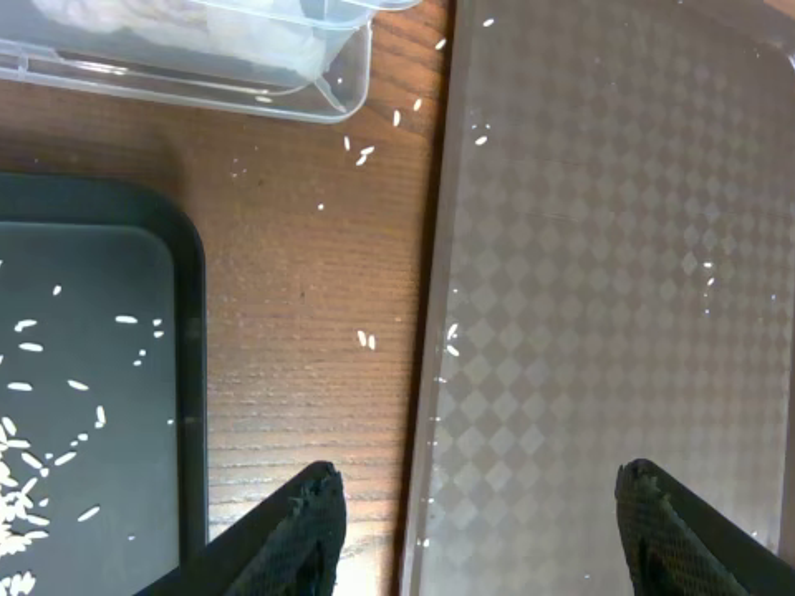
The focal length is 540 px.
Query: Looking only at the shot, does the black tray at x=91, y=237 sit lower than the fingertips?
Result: no
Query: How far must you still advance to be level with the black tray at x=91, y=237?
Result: about 4.4 inches
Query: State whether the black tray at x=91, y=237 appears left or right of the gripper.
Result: left
